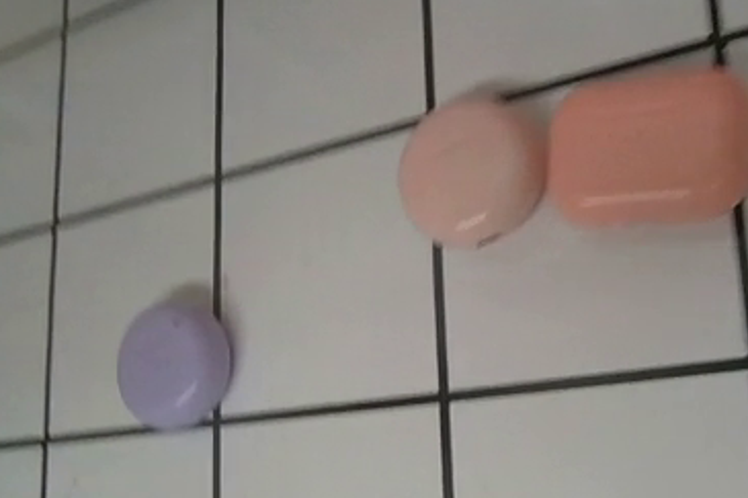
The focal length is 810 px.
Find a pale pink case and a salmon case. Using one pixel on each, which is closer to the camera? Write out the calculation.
Pale pink case: pixel (472, 171), depth ≈ 25.6 cm
Salmon case: pixel (652, 146), depth ≈ 23.0 cm
Depths: 23.0 < 25.6
Answer: salmon case
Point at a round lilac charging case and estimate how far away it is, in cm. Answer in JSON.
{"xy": [175, 363], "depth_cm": 30.2}
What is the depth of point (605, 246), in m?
0.254
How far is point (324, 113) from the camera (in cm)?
31.2
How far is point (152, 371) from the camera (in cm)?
30.7
